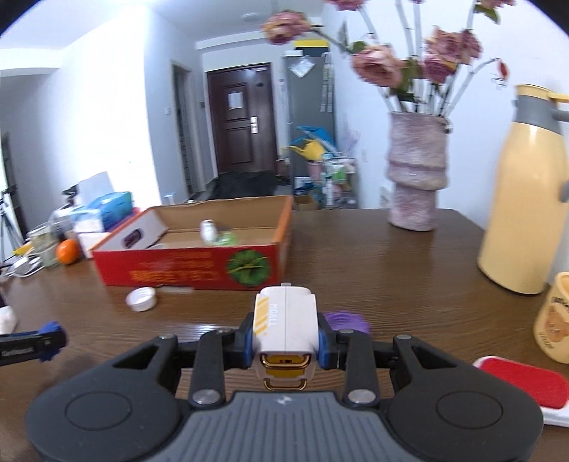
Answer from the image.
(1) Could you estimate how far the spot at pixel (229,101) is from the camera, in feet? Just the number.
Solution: 13.2
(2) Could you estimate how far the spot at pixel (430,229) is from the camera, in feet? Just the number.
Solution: 1.6
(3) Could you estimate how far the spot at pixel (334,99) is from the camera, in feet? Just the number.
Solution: 8.4
